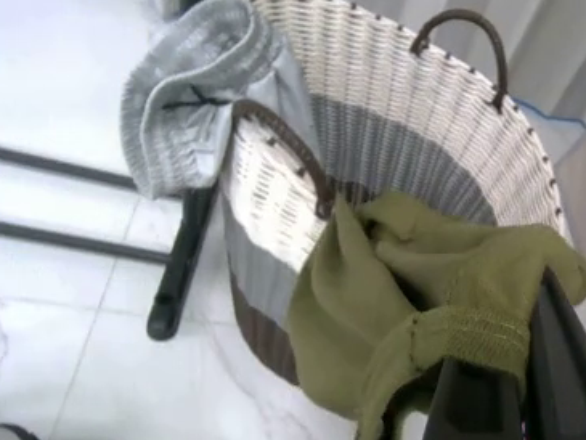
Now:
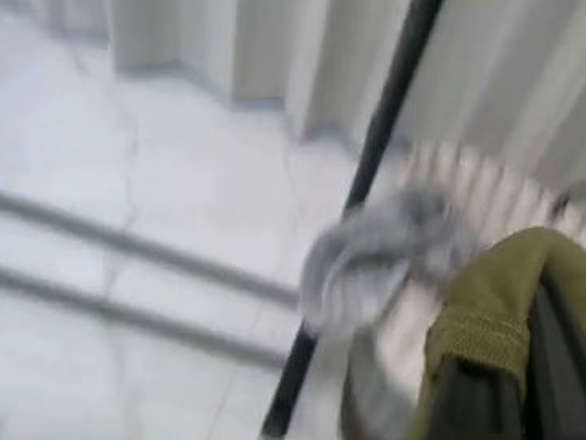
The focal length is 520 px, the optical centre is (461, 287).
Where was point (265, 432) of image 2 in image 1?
[151, 325]
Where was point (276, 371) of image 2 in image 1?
[159, 267]
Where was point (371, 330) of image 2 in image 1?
[216, 185]
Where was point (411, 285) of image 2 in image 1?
[242, 126]
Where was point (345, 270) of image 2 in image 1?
[162, 117]
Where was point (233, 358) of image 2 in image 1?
[108, 257]
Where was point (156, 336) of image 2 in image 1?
[12, 240]
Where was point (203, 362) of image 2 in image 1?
[73, 263]
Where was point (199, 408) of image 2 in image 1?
[75, 310]
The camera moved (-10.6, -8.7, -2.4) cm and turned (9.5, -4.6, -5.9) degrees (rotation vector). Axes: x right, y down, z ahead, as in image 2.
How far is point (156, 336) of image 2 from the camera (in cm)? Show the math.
Same point in image 1: (12, 240)
Lens distortion: too large to triangulate
Depth ≈ 87.2 cm
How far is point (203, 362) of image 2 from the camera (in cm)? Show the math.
Same point in image 1: (73, 263)
Lens distortion: too large to triangulate
Depth ≈ 87.8 cm
